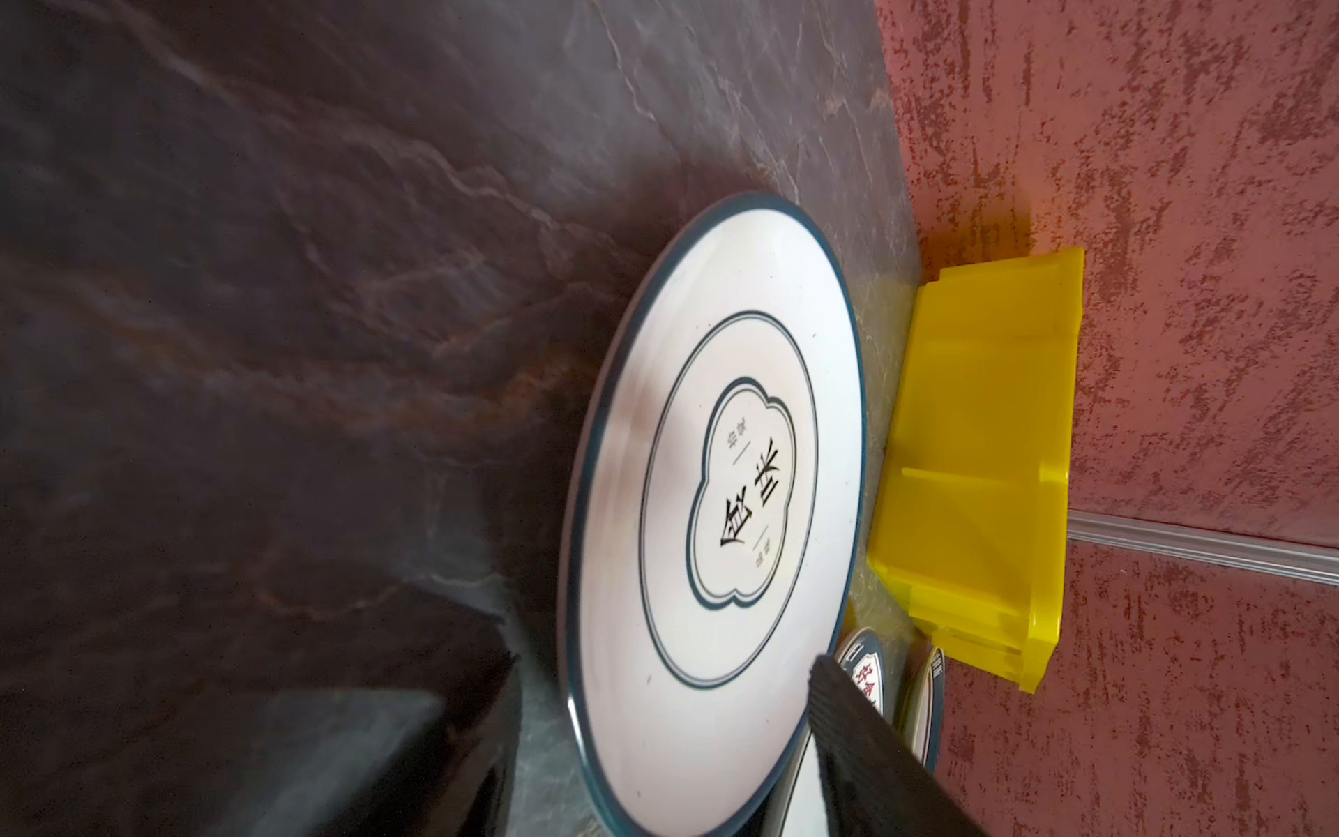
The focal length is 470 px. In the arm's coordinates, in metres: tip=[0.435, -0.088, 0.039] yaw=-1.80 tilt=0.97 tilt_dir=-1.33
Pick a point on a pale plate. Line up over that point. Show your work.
Pale plate: pixel (718, 475)
Going straight down, the gripper lands at: (604, 650)
Offset right in the image ≈ 0.054 m
Offset up in the image ≈ 0.028 m
Image right, in the arm's axes = (cos(yaw), sin(yaw)) = (cos(-1.80), sin(-1.80)) = (-0.227, -0.974)
Image up, in the arm's axes = (-sin(yaw), cos(yaw)) = (0.974, -0.227)
Move = offset right * image right + offset up * image up = 0.054 * (-0.227, -0.974) + 0.028 * (0.974, -0.227) = (0.015, -0.059) m
New position = tip + move = (0.435, -0.088) + (0.015, -0.059) = (0.450, -0.147) m
Distance to move = sqrt(0.015^2 + (-0.059)^2) = 0.061 m
Lined up already (within 0.02 m)? 0.061 >= 0.02, so no
